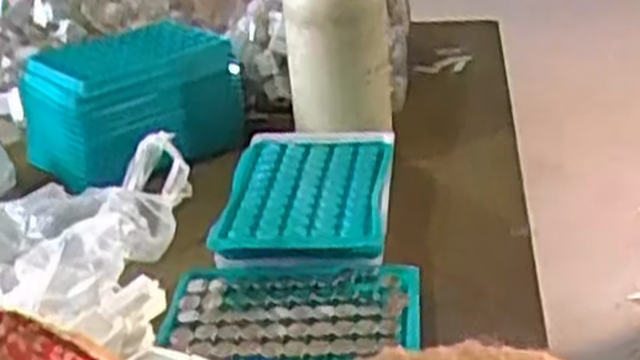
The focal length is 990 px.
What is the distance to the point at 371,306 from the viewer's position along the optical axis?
0.518 m

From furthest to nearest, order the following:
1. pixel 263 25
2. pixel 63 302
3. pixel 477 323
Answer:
1. pixel 263 25
2. pixel 477 323
3. pixel 63 302

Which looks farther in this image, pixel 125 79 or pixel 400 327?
pixel 125 79

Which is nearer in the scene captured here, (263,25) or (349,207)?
(349,207)

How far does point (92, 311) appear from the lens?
0.489m

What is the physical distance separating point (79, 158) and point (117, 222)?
0.184 metres

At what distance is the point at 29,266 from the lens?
47.1cm

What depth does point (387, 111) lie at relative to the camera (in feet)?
2.235

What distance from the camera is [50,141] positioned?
699 mm

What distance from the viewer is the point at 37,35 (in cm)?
83.6

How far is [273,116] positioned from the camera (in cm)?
75.0

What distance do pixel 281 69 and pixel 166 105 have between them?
0.107 meters

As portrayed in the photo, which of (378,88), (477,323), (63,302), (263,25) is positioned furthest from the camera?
(263,25)

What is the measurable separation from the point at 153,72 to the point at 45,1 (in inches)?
7.46

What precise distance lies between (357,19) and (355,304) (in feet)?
0.681

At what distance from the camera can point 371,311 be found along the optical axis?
1.684ft

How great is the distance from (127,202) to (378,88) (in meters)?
0.206

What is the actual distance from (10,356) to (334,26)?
12.20 inches

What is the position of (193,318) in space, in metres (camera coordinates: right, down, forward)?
(-0.066, 0.072, 0.522)

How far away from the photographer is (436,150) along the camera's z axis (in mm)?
702

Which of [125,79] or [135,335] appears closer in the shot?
[135,335]

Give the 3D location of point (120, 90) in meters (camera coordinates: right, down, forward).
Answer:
(-0.133, -0.060, 0.676)

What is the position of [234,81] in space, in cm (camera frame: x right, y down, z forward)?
(-6.3, -7.3, 73.9)
